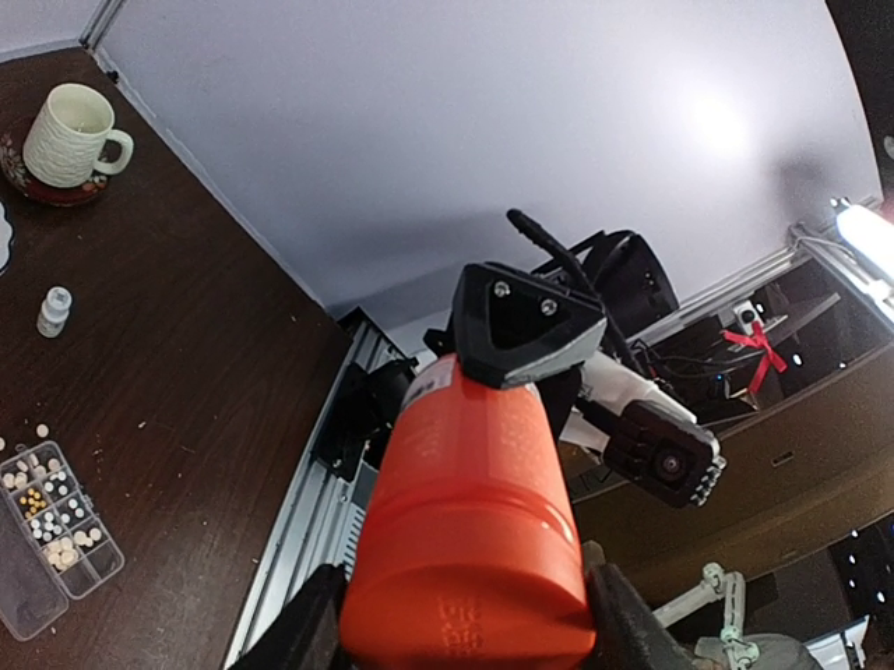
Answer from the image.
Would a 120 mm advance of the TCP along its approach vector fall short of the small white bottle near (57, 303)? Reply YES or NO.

YES

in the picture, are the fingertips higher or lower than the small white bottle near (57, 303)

lower

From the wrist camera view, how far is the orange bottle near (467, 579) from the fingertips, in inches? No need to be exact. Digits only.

1

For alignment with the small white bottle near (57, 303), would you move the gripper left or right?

left

